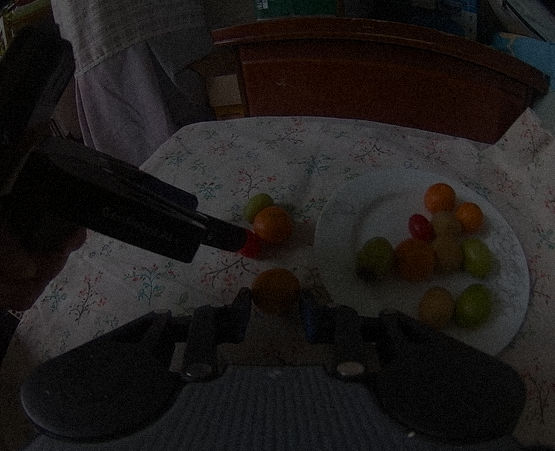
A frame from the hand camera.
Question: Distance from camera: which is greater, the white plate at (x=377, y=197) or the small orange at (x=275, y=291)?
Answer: the white plate

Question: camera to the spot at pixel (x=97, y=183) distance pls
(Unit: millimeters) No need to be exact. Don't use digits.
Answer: eighty-six millimetres

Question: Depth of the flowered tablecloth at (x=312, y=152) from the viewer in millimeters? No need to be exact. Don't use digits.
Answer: three hundred twelve millimetres

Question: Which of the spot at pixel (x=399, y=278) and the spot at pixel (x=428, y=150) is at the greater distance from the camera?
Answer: the spot at pixel (x=428, y=150)

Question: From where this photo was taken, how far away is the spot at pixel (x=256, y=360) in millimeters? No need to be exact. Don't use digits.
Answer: one hundred fifty-three millimetres

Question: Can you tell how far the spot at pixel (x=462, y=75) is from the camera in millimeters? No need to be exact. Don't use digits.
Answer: two hundred eighteen millimetres

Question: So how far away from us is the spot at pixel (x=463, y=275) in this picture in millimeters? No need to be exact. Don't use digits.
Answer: one hundred sixty-five millimetres

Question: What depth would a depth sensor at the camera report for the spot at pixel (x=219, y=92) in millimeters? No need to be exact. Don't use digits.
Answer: four hundred eighty-nine millimetres

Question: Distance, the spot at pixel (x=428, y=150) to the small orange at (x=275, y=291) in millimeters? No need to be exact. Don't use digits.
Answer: two hundred ninety-six millimetres

